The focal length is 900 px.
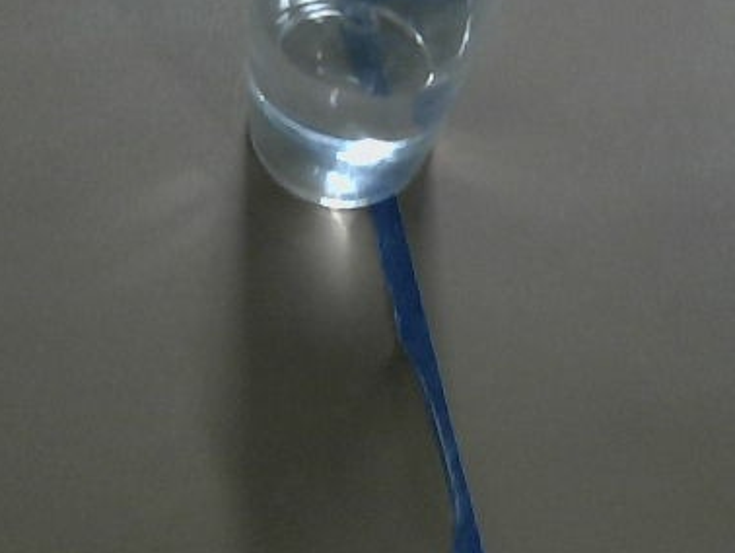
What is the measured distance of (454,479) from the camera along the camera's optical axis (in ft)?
0.885

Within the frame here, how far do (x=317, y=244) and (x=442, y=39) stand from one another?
10.0 cm

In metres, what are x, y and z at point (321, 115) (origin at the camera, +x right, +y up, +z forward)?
(-0.012, 0.040, 0.226)

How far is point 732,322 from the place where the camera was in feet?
0.971

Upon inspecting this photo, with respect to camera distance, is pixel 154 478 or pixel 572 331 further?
pixel 572 331

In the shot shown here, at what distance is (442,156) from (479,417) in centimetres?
8.5

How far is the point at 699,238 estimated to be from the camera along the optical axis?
0.989ft

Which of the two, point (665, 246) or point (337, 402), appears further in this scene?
point (665, 246)

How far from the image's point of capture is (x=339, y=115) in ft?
0.736

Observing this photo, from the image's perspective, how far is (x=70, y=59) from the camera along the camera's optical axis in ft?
0.933

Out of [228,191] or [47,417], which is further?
[228,191]

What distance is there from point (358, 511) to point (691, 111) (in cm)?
17.8

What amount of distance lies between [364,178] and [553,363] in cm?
8.4

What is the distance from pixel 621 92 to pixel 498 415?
4.77 inches

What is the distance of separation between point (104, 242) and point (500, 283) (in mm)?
124

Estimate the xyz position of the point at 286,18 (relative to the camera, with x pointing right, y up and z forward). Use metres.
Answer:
(-0.018, 0.056, 0.196)

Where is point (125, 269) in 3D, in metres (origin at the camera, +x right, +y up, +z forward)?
(-0.073, 0.002, 0.271)

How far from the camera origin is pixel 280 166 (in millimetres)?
271

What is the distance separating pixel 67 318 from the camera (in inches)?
10.44

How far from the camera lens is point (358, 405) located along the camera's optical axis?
0.271 meters

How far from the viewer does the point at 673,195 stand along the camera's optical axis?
0.997 feet
